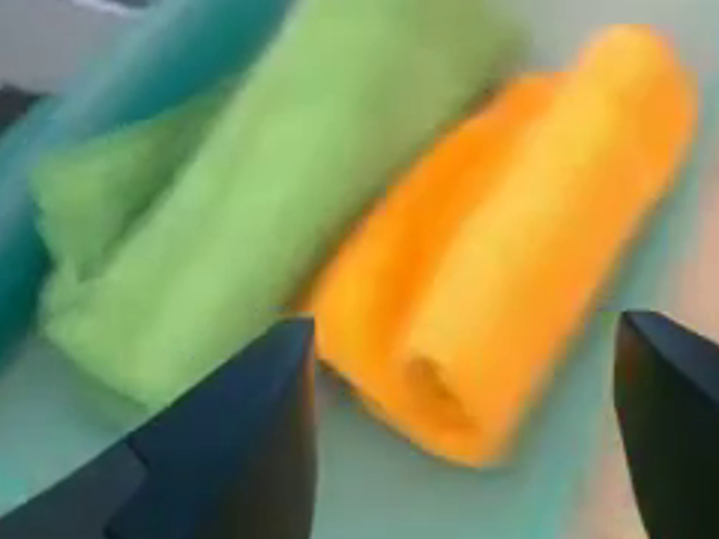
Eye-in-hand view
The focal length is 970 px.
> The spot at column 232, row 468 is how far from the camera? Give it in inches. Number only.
2.8
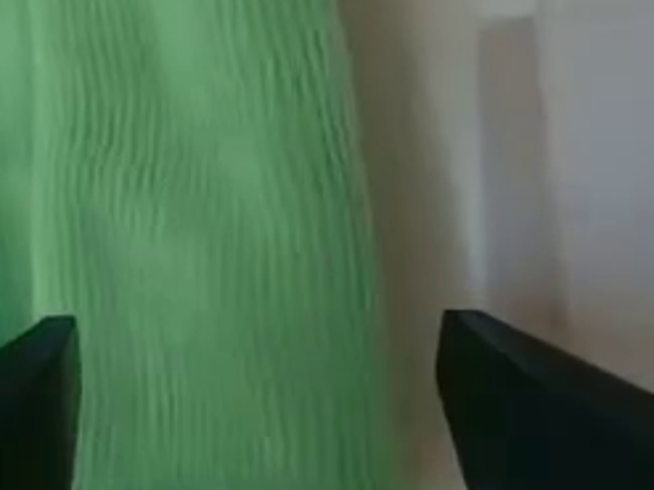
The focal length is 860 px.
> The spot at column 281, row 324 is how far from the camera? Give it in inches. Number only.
5.4
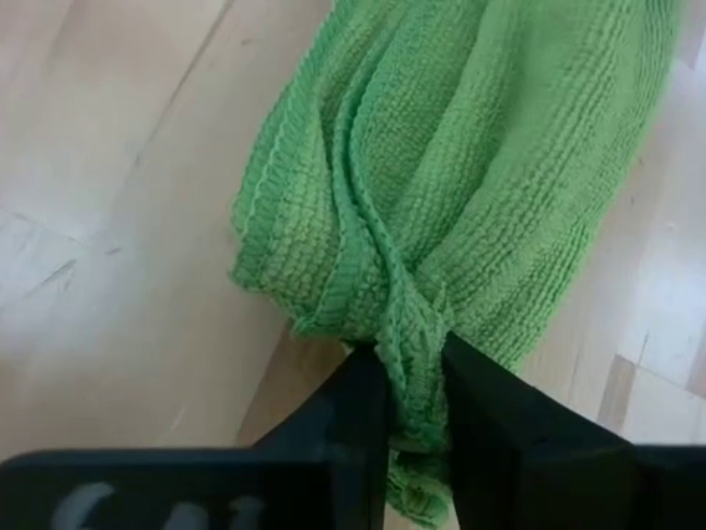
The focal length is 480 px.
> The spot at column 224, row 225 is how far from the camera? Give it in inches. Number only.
4.3
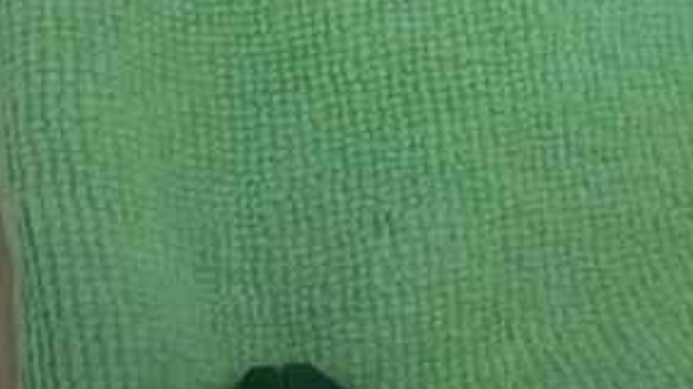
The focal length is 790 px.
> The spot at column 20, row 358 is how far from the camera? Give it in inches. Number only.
3.9
